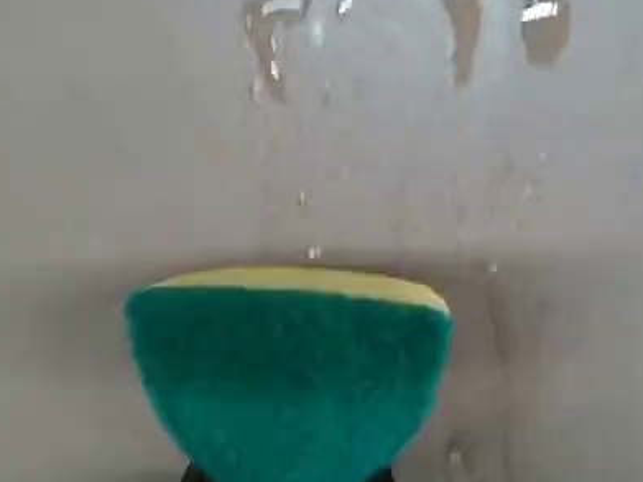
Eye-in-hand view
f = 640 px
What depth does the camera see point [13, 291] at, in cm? Somewhere near 17.5 cm.
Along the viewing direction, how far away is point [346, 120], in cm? Approximately 16.1 cm.
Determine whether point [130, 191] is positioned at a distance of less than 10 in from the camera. Yes.
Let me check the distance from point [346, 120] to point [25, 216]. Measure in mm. My estimate is 89 mm.
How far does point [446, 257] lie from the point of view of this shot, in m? Point [446, 257] sits about 0.162 m away.
